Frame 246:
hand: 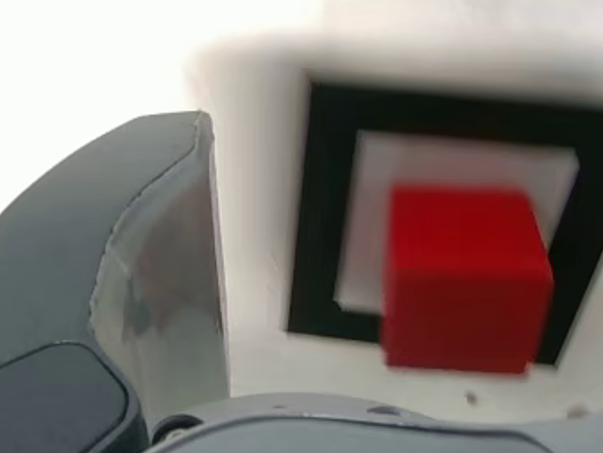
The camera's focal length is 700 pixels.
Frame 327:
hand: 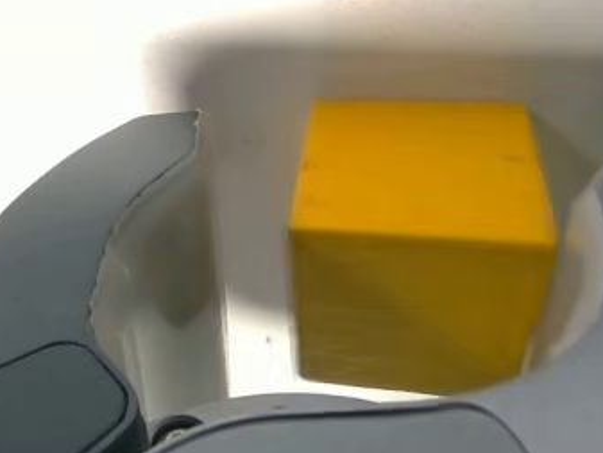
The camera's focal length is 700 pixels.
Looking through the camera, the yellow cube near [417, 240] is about 10.5 cm away.
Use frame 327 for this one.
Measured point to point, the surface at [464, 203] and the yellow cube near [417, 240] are 1.1 cm apart.
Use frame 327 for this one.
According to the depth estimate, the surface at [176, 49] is 13.7 cm from the camera.
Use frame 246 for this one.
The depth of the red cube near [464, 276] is 19.3 cm.
